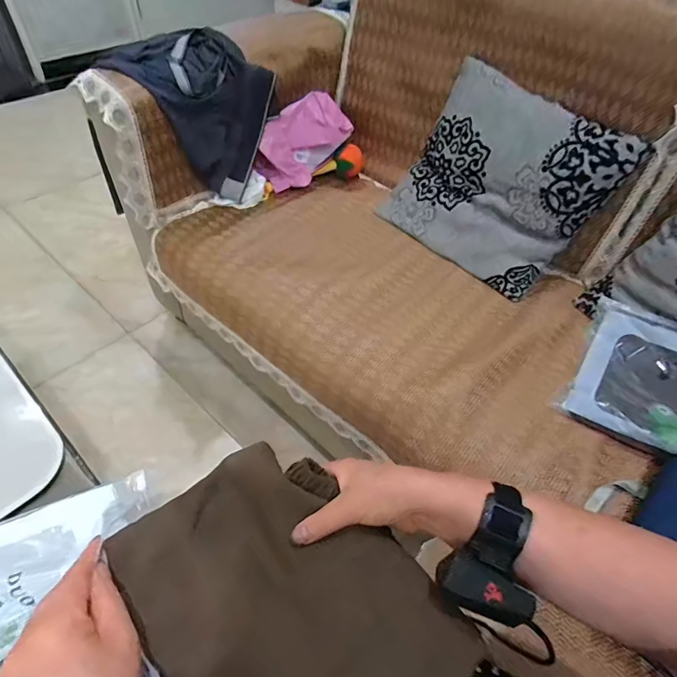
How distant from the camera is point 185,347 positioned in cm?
126.2

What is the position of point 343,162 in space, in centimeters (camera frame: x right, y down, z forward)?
(1.3, -43.6, 109.8)

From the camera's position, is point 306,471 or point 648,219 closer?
point 306,471

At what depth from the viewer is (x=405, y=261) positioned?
0.878m

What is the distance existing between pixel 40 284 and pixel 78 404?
50.8 centimetres

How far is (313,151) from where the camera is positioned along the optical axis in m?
1.020

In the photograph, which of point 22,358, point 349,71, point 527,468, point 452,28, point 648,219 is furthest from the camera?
point 22,358

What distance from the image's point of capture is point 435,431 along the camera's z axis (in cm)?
65.2

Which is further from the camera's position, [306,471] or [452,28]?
[452,28]

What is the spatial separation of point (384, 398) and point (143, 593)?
17.26 inches

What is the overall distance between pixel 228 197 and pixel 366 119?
0.391 meters

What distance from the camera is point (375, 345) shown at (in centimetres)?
74.3

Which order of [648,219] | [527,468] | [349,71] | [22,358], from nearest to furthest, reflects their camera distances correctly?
[527,468] → [648,219] → [349,71] → [22,358]

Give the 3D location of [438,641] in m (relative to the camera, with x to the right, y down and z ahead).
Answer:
(0.076, 0.231, 0.336)

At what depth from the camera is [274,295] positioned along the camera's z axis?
80.4cm

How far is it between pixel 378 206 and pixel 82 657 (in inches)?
37.50

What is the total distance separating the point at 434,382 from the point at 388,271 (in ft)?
0.882

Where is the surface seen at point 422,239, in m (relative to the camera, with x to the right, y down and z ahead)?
(0.176, -0.208, 0.926)

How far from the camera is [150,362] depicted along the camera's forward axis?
115.6 centimetres

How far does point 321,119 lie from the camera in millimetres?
963

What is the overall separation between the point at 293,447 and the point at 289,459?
3.9 centimetres

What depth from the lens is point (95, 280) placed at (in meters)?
1.424

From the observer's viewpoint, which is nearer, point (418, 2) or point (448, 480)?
point (448, 480)
